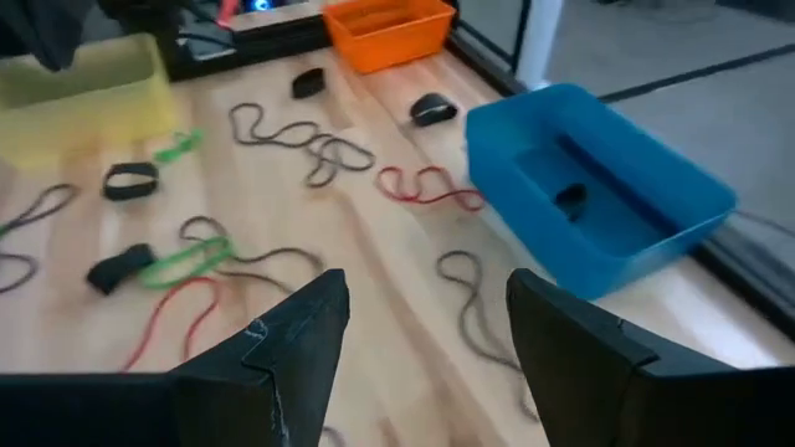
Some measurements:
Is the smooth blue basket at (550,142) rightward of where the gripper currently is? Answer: yep
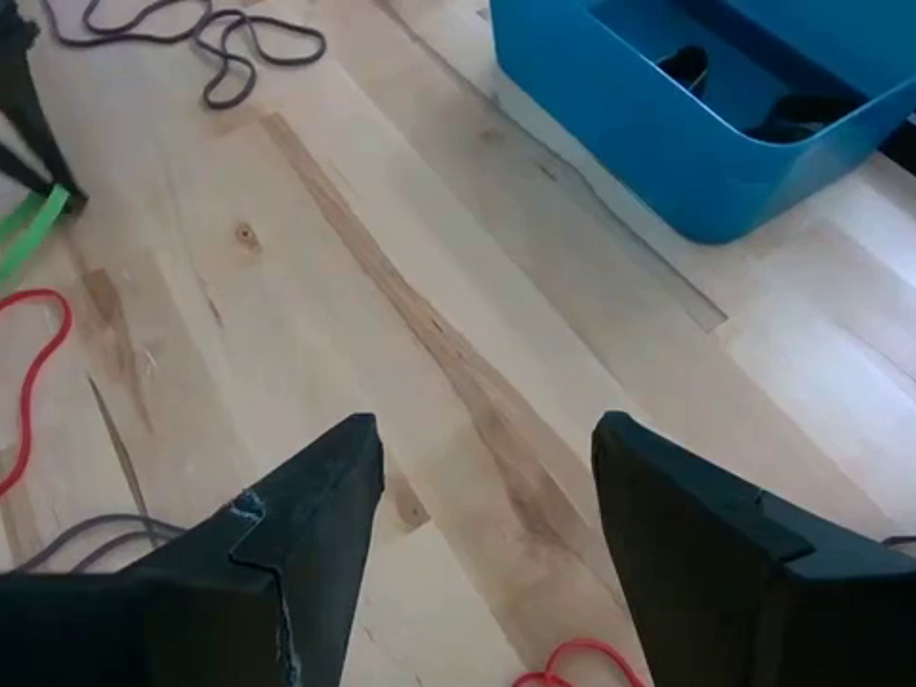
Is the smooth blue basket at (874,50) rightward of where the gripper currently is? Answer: yep
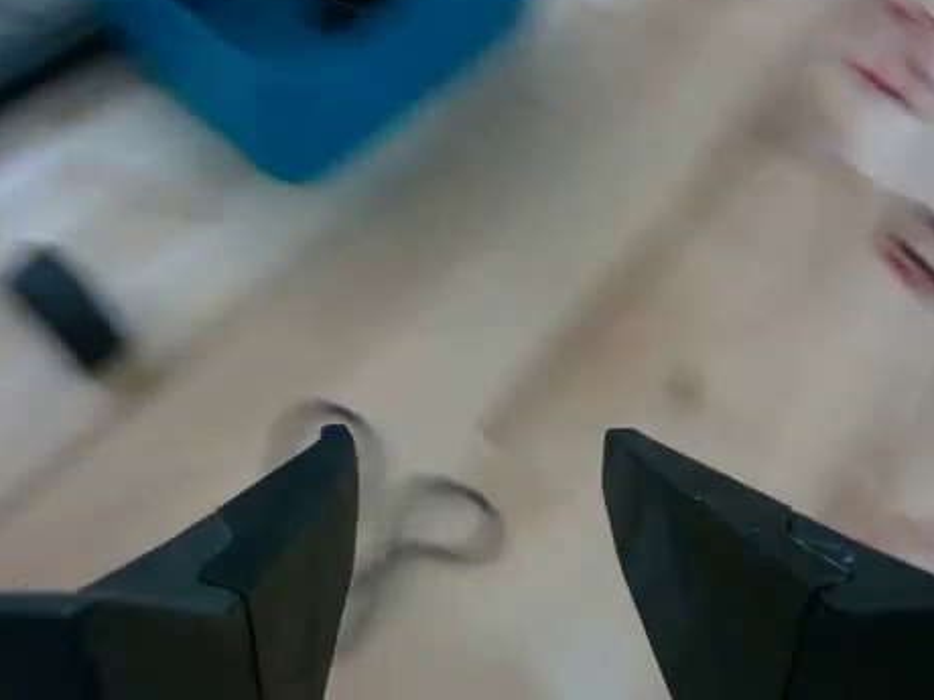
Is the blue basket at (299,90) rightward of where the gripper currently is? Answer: nope
